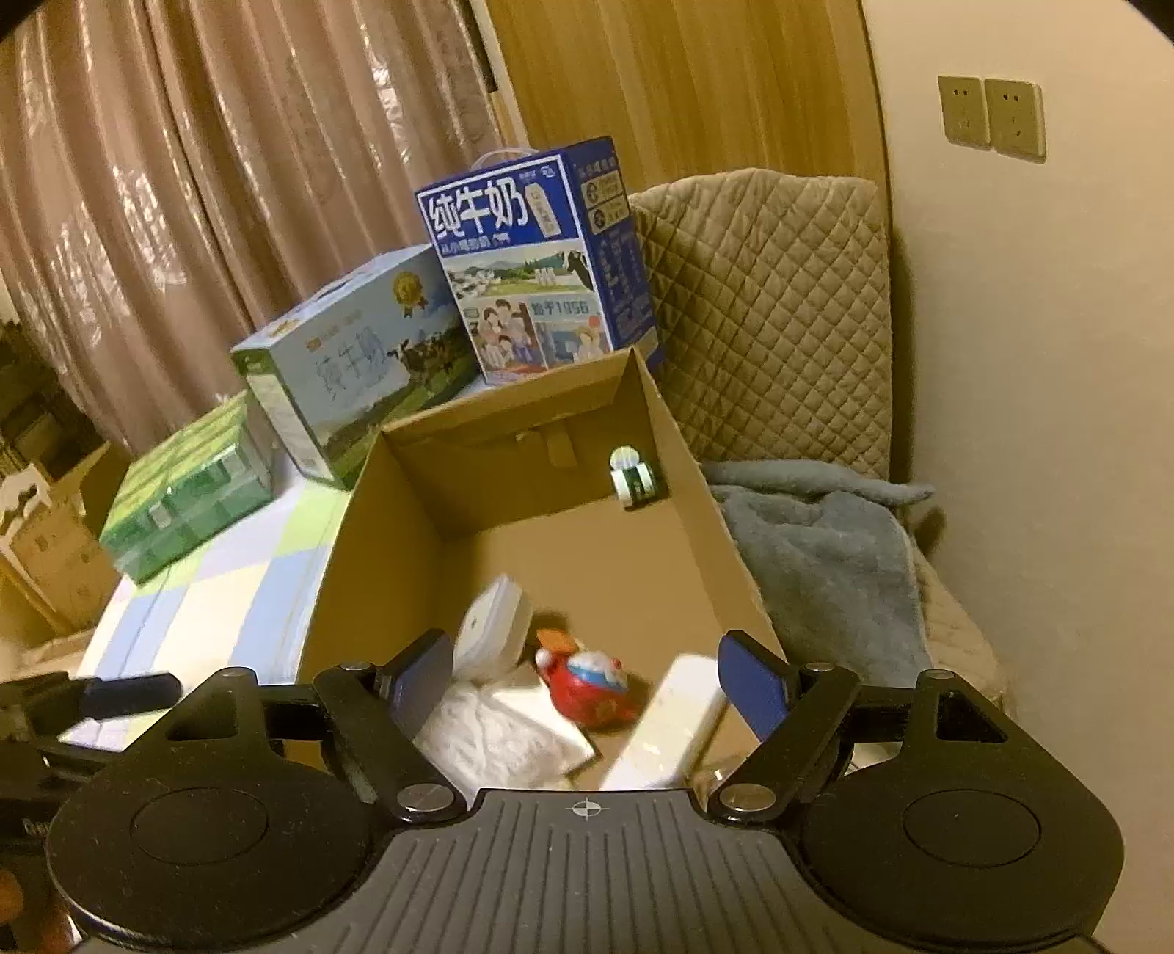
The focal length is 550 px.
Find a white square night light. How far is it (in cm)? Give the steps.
Position in the image: (491, 635)
Endpoints: (474, 686), (511, 579)
Apparent span = √((511 - 474)² + (686 - 579)²) = 113 px
Real span ≈ 7.4 cm
Depth = focal length · real span / apparent span = 550 · 7.4 / 113 = 36.0 cm
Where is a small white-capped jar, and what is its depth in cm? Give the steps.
Position in the image: (634, 478)
Endpoints: (621, 446), (643, 505)
Apparent span = √((643 - 621)² + (505 - 446)²) = 63 px
Real span ≈ 5.2 cm
Depth = focal length · real span / apparent span = 550 · 5.2 / 63 = 45.4 cm
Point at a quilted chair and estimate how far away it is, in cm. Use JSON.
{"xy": [771, 315], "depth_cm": 66.5}
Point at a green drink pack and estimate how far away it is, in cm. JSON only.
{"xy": [183, 500], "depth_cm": 57.5}
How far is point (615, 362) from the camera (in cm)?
40.1
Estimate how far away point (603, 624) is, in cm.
38.2
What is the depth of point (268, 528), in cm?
60.4
